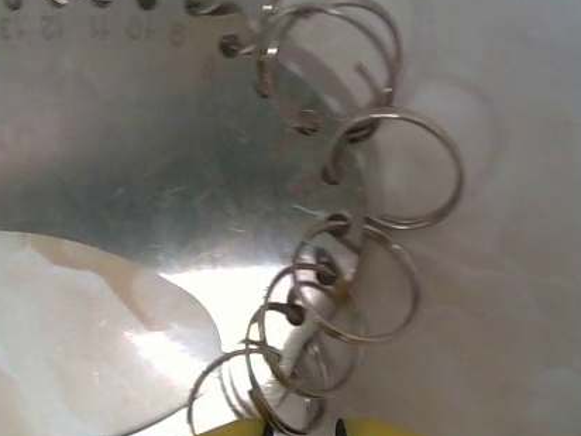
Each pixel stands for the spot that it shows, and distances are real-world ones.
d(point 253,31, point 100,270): 6 cm
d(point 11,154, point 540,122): 10 cm
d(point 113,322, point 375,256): 6 cm
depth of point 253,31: 10 cm
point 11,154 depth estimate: 12 cm
